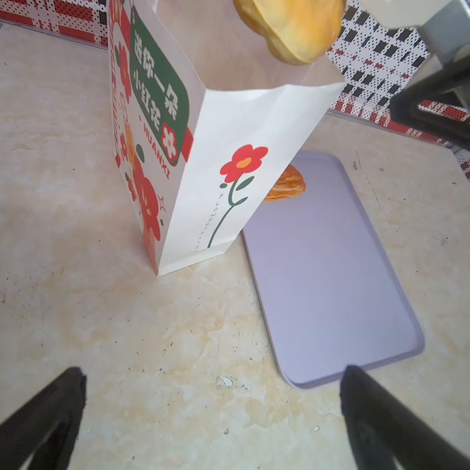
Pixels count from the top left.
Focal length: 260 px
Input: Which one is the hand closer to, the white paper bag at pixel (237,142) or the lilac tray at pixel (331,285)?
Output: The white paper bag.
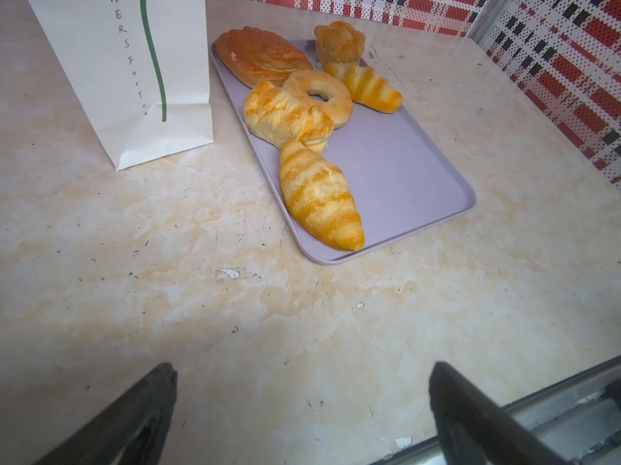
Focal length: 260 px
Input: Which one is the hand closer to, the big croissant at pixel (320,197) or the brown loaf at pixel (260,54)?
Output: The big croissant.
